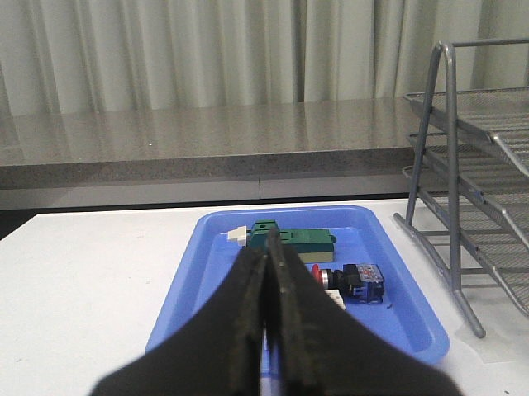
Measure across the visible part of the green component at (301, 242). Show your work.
True span ≈ 10.8 cm
Opposite edges: (250, 234), (333, 248)
Span in the image = sqrt((333 - 250)^2 + (248 - 234)^2) = 84 px
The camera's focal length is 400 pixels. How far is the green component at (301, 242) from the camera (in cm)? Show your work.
Distance from the camera = focal length * true span / span in the image = 400 * 10.8 / 84 = 51.4 cm
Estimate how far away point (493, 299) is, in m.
0.442
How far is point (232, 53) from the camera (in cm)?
122.1
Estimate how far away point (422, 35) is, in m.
1.157
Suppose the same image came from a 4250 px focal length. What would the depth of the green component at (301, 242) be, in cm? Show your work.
Distance from the camera = focal length * true span / span in the image = 4250 * 10.8 / 84 = 546.4 cm
